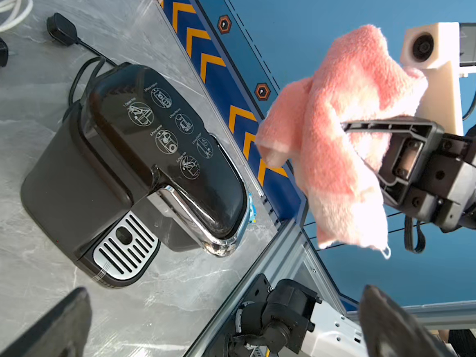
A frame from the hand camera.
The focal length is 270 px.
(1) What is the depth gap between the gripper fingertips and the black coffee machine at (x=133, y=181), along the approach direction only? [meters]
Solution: Close to 0.142 m.
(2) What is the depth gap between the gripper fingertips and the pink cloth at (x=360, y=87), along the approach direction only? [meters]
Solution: Close to 0.116 m.
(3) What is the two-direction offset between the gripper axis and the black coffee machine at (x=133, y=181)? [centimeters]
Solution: Move the gripper 8.3 cm left and 4.8 cm down.
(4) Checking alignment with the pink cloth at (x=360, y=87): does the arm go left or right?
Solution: Hmm, right.
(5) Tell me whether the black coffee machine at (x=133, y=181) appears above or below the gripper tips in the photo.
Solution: In the photo, the black coffee machine at (x=133, y=181) is above the gripper tips.
